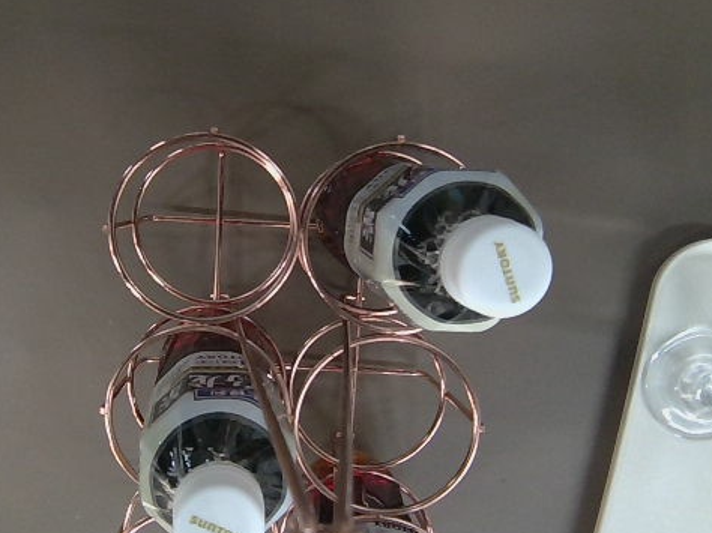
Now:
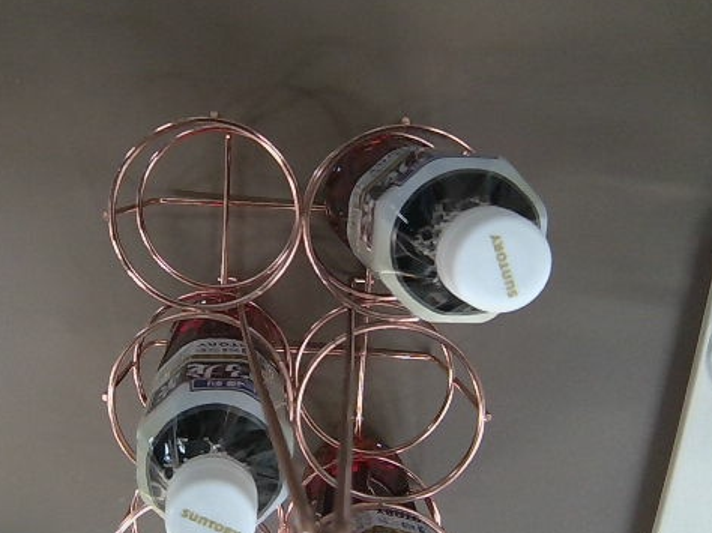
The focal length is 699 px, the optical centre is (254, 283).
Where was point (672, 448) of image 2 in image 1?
[608, 470]
